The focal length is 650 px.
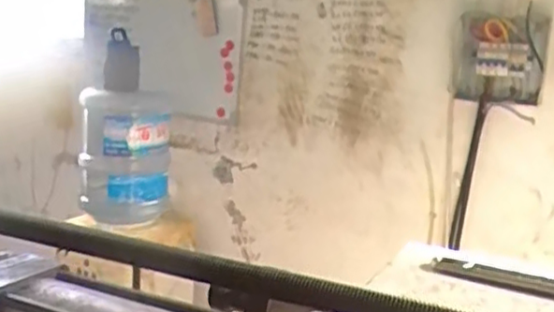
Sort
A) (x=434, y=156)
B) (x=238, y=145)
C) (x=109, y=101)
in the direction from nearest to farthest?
(x=109, y=101), (x=434, y=156), (x=238, y=145)

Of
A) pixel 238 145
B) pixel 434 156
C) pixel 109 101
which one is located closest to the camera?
pixel 109 101

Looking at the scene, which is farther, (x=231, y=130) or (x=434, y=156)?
(x=231, y=130)

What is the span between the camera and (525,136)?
1.499 meters

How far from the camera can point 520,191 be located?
1.510m

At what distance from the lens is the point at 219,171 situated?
1817 millimetres

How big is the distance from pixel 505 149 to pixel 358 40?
1.421 feet

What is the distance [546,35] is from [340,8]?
485mm

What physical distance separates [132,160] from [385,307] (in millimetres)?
1236

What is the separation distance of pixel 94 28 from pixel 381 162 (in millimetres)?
773

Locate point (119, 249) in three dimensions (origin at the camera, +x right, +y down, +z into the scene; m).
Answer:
(-0.134, 0.079, 0.551)

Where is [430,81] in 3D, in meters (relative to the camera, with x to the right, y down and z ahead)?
(0.373, -0.179, 1.586)

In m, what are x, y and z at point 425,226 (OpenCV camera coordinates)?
(0.364, 0.172, 1.609)

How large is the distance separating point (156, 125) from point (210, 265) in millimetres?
1138

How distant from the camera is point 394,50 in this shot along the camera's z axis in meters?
1.619

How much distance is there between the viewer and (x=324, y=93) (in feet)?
5.467

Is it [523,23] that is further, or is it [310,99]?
[310,99]

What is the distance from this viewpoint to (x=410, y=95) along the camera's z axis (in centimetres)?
161.7

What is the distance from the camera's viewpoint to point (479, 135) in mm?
1503

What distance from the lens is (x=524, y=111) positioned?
150.0 centimetres

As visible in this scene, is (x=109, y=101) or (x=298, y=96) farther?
(x=298, y=96)

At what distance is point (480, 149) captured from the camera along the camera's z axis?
4.924 feet

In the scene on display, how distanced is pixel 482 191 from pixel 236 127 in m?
0.672
